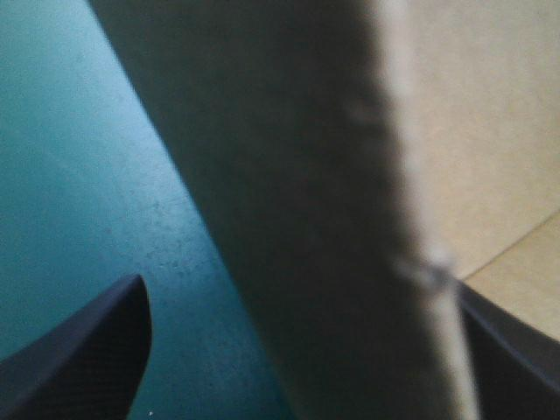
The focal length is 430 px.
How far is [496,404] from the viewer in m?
0.080

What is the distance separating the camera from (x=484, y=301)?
9.4 cm

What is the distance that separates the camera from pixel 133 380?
0.109 meters

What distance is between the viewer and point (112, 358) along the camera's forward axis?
9.6 centimetres

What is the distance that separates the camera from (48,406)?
0.070 metres

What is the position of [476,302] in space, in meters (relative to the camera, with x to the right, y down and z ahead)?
(0.044, 0.025, 0.096)

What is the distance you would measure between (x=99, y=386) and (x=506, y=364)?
78mm

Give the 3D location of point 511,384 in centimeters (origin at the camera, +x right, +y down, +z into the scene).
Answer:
(4.0, 3.3, 7.4)

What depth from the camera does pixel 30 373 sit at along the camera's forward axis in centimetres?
7.3

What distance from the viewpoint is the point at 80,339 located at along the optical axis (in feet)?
0.276

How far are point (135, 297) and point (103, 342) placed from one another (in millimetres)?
18

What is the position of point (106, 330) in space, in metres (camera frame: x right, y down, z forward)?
(-0.036, 0.030, 0.093)

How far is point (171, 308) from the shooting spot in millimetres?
295

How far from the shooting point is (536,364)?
0.071 meters
